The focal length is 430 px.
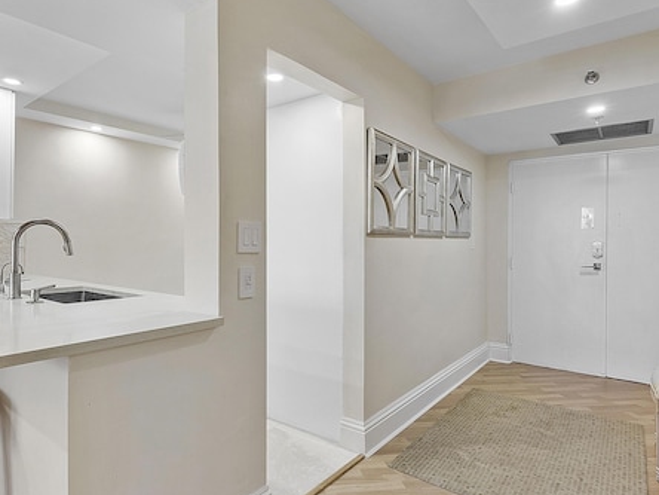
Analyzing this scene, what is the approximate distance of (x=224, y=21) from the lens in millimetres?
1591

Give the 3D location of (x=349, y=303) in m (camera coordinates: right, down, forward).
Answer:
(0.11, 0.33, 2.53)

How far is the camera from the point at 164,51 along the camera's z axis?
1.96 metres

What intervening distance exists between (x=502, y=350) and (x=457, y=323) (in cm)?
99

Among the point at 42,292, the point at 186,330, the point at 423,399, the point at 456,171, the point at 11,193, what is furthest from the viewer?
the point at 456,171

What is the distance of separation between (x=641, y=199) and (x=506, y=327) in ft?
5.34

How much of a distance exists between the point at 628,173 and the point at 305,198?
3.02 meters

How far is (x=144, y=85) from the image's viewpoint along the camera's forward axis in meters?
2.95

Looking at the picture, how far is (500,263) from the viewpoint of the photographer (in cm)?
460

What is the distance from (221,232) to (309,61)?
982 millimetres

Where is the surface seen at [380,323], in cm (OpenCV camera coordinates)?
(30, 46, 267)

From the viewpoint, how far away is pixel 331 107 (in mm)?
2703

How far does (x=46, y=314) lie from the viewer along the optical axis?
1.51 meters

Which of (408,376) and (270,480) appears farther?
(408,376)

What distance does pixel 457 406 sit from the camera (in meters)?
3.26

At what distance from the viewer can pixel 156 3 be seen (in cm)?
157

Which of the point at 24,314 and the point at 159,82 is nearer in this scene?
the point at 24,314

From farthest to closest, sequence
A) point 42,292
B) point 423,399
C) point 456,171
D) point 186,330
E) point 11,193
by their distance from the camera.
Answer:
point 456,171
point 423,399
point 11,193
point 42,292
point 186,330

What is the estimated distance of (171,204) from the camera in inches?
174

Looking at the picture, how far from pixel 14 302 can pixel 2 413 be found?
0.54m

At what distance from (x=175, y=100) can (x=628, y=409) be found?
407 centimetres

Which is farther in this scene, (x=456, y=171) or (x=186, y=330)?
(x=456, y=171)

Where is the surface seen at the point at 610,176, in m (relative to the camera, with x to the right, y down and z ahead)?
(2.49, -0.64, 4.07)
